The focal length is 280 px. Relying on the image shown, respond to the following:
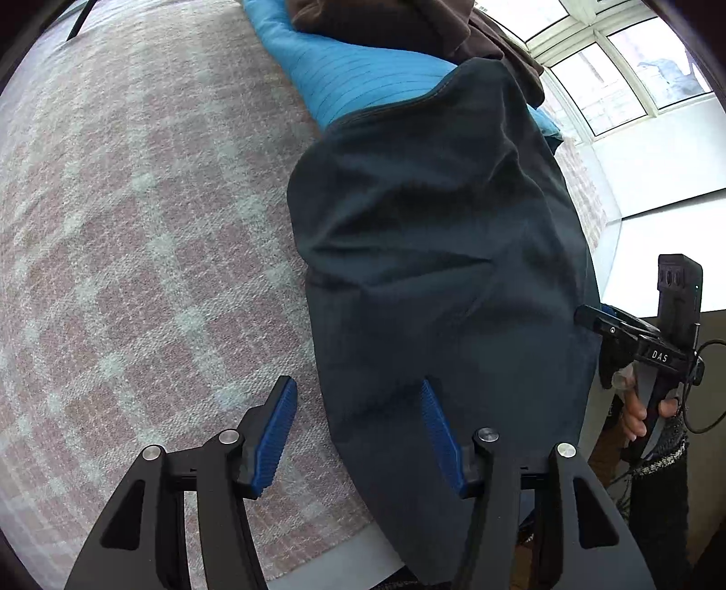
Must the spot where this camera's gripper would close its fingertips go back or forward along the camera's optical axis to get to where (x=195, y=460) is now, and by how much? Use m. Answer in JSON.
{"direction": "back", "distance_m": 0.065}

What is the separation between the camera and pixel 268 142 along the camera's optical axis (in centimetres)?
14.3

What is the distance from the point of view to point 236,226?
5.15 inches

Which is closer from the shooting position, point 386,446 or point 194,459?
point 194,459

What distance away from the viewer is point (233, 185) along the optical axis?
0.433 feet

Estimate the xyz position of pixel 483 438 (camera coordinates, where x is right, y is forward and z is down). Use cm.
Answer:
(3.8, 7.2, 3.9)

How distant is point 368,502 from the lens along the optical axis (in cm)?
14.3

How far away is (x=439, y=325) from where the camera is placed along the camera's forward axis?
137mm

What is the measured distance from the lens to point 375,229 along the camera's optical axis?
12.5 centimetres

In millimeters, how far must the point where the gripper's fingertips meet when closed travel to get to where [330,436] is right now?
40

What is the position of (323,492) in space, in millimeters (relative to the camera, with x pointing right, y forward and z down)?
(-20, 135, 105)

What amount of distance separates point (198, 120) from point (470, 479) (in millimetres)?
217

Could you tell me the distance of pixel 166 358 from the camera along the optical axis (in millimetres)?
110

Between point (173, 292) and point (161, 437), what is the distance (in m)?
0.073

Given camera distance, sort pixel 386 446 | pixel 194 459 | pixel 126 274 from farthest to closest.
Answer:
pixel 386 446
pixel 126 274
pixel 194 459

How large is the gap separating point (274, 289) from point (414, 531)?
0.174 meters

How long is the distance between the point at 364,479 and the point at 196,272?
145 millimetres

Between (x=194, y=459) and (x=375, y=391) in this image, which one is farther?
(x=375, y=391)

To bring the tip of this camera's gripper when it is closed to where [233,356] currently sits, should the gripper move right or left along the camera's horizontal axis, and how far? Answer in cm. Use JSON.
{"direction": "left", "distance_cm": 6.1}

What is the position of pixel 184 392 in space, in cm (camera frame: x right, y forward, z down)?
(-8.4, 11.2, 4.1)

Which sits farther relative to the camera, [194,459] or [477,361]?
[477,361]

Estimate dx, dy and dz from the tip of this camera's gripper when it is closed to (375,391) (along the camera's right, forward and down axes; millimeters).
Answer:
(9, 6, 7)

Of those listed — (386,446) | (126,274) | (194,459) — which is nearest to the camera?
(194,459)

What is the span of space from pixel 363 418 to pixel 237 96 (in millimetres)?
218

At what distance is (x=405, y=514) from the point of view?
138 millimetres

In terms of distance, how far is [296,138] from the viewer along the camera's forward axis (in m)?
0.151

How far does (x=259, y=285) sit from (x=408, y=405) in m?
0.098
